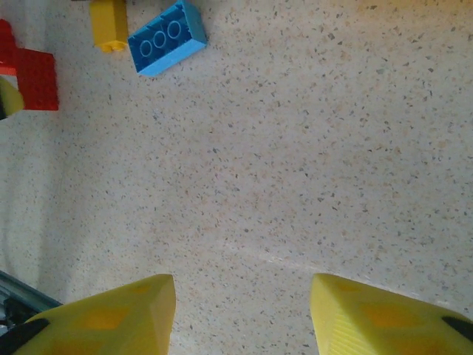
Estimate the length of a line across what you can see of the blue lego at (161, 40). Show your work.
Actual size ≈ 6.7 cm
Edges: (133, 58), (200, 18)
Size in pixels = √((200 − 133)² + (58 − 18)²) = 78 px
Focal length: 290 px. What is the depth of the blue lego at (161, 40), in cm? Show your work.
Depth = focal length × actual size / size in pixels = 290 × 6.7 / 78 = 24.9 cm
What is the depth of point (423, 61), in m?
0.172
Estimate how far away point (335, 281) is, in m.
0.082
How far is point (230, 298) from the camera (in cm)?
27.4
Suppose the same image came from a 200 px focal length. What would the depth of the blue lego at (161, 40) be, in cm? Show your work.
Depth = focal length × actual size / size in pixels = 200 × 6.7 / 78 = 17.2 cm
